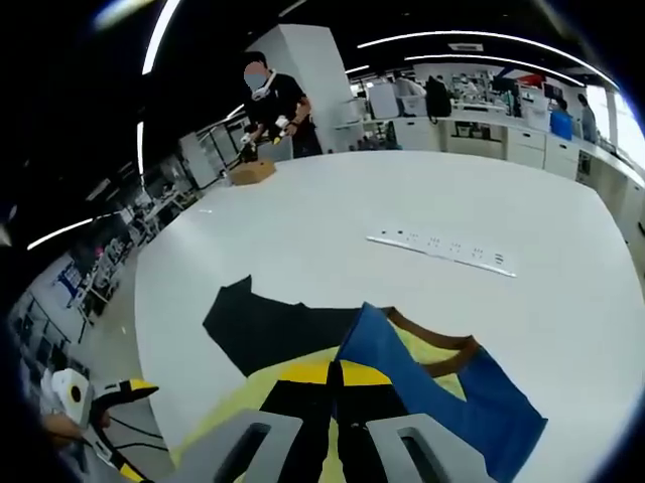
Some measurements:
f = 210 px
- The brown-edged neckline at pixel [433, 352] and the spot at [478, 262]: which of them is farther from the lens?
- the spot at [478, 262]
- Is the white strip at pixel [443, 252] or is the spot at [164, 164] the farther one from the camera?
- the spot at [164, 164]
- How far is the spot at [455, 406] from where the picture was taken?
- 0.153 metres
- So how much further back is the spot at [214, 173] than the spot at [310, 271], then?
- 4.343 metres
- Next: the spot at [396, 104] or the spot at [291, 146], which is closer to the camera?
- the spot at [291, 146]
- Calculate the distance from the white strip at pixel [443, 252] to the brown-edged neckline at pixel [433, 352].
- 0.183 metres
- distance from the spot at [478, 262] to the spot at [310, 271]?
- 0.299 metres
